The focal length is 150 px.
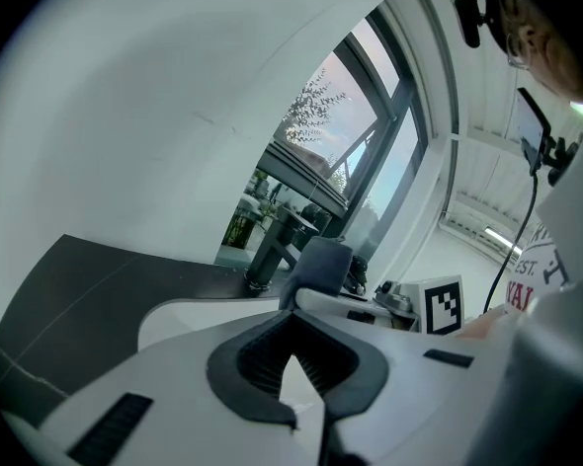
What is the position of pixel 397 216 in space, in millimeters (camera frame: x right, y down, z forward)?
(1185, -189, 1462)

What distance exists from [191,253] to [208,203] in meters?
0.119

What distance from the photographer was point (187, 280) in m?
0.231

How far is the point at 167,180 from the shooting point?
0.214 meters

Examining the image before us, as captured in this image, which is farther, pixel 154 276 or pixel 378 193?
pixel 378 193

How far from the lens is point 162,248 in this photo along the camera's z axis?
0.827ft

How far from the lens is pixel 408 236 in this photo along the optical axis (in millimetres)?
1398

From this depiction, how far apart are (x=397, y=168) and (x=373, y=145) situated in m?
0.577

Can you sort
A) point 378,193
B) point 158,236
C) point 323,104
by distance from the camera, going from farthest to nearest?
point 378,193
point 323,104
point 158,236

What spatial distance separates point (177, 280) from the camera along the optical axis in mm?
218

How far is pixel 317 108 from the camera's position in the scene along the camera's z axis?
61.0cm

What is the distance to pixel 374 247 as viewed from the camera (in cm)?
159.0

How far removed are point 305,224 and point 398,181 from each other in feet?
5.436

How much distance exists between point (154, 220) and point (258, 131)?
0.267 m

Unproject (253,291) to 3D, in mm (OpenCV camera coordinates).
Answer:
(-82, 126, 301)

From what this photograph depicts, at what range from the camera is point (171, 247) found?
0.262 meters

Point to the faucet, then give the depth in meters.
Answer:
(272,246), 0.293 meters
